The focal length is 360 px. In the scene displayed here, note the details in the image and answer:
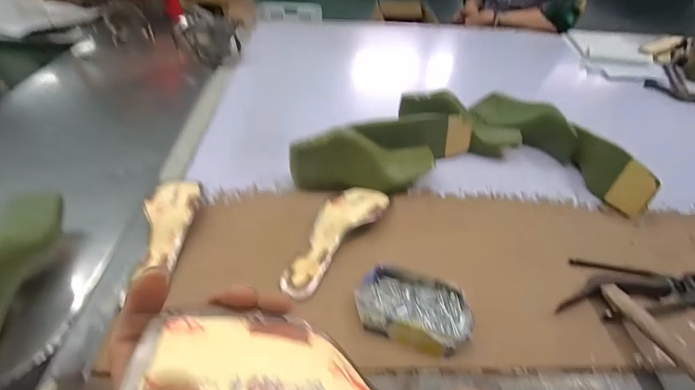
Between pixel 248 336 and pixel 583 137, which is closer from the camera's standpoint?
pixel 248 336

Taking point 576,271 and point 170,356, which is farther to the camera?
point 576,271

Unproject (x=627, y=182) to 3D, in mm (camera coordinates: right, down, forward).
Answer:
(440, -19, 572)

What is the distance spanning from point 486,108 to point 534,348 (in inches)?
19.77

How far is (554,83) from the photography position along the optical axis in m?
1.252

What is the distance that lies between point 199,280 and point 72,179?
0.618m

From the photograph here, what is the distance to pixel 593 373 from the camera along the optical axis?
1.287 feet

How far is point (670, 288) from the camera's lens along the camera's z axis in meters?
0.456

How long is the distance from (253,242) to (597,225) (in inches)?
20.59

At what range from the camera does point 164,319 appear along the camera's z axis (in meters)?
0.187

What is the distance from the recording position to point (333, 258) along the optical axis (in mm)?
486

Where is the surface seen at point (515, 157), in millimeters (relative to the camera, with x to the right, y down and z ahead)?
(315, -70, 682)

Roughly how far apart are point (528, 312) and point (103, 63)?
1.413 metres

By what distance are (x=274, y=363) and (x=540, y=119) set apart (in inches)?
26.49

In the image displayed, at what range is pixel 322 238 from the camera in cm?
49.2

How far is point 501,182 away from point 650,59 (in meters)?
0.848

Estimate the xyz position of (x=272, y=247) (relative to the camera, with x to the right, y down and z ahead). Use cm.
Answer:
(-10.5, 7.4, 51.1)

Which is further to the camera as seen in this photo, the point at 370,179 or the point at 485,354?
the point at 370,179

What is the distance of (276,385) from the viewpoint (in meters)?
0.168

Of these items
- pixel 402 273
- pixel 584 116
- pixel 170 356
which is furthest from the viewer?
pixel 584 116

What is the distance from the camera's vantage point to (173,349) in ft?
0.570

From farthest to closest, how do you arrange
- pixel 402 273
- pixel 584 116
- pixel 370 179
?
pixel 584 116
pixel 370 179
pixel 402 273

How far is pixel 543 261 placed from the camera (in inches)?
19.92
